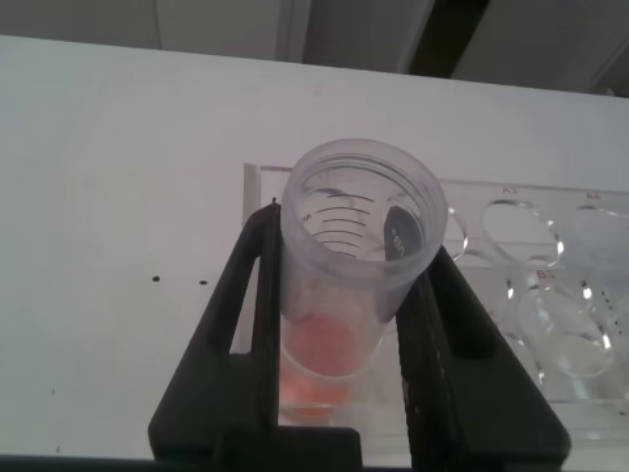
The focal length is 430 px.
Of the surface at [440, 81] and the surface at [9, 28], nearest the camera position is the surface at [440, 81].
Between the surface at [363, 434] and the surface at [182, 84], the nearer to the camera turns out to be the surface at [363, 434].
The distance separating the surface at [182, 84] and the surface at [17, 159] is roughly 10.2 cm.
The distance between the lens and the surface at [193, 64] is 27.2 cm.
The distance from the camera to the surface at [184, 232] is 20.2 cm.
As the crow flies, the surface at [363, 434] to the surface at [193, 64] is 23.7 cm.
